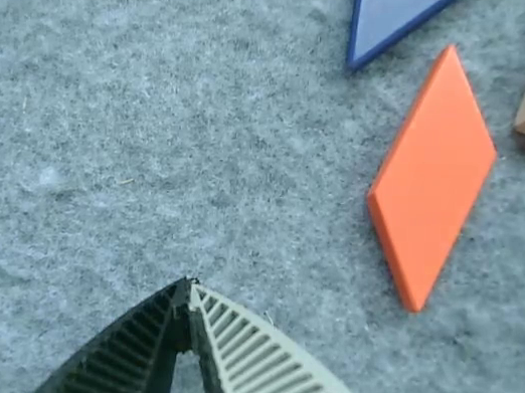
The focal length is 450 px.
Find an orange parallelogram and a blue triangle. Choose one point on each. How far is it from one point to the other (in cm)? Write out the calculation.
Orange parallelogram: pixel (440, 160), depth ≈ 12.4 cm
Blue triangle: pixel (388, 10), depth ≈ 12.8 cm
Gap in the image plane ≈ 4.4 cm
Depth gap = 12.8 - 12.4 = 0.4 cm
Straight-line distance = √(gap in the image plane² + depth gap²) = √(4.4² + 0.4²) = 4.4 cm
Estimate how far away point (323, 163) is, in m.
0.135
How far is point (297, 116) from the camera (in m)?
0.137
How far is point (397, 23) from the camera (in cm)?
12.8
